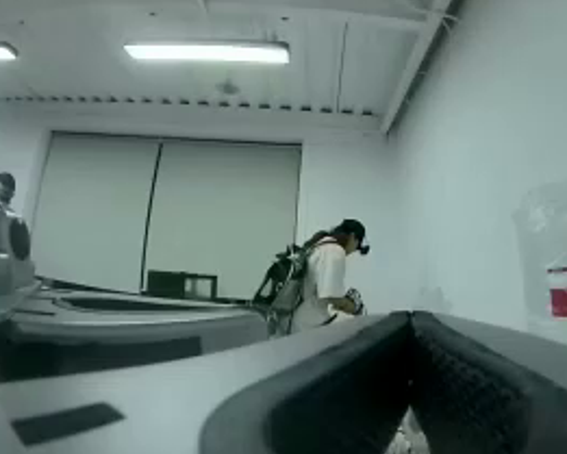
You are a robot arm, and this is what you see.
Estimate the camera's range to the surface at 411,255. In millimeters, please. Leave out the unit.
2719

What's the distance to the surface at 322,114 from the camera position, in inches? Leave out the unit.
141.7

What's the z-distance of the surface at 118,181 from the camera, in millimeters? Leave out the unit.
4075

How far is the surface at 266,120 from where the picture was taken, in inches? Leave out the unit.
145.6

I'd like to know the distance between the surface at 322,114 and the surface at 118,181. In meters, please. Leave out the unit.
2.553

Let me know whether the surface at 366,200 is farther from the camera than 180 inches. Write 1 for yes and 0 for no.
0

